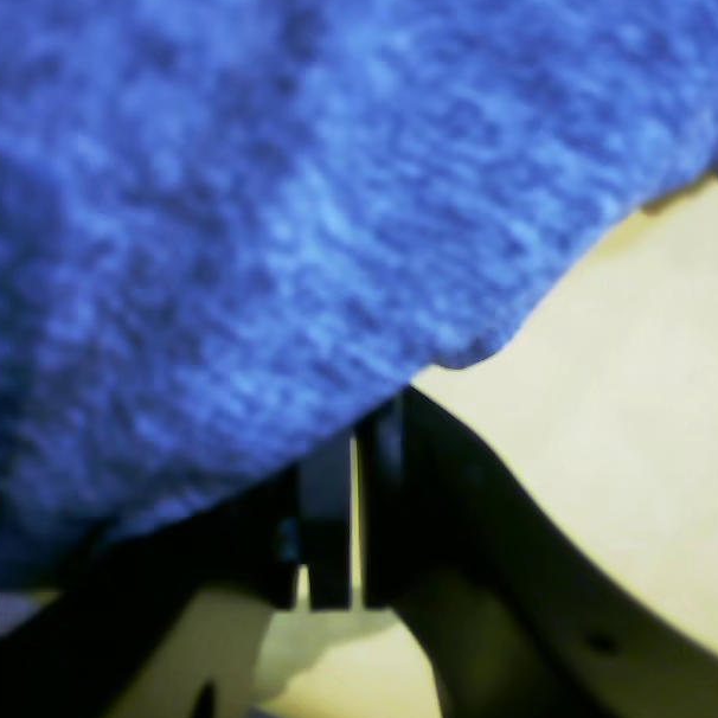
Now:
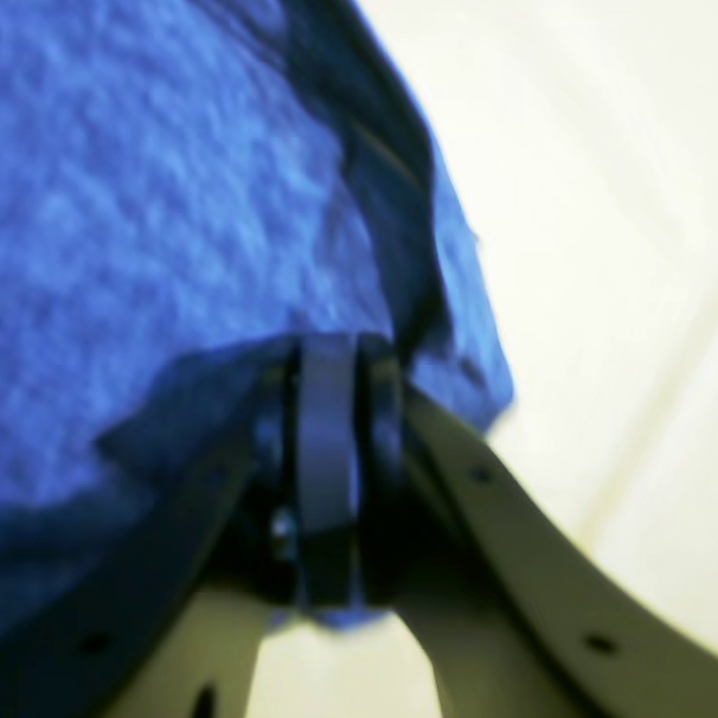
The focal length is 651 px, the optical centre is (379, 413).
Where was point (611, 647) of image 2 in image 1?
on the gripper
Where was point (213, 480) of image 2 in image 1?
on the gripper
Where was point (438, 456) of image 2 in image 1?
on the gripper
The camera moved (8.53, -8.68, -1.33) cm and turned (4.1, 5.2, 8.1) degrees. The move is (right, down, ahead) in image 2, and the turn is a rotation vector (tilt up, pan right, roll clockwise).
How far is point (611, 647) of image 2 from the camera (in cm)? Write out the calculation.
In image 1: it moves with the camera, so can't triangulate
Estimated depth ≈ 5.8 cm
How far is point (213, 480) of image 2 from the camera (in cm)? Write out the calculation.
In image 1: it moves with the camera, so can't triangulate
Estimated depth ≈ 8.5 cm
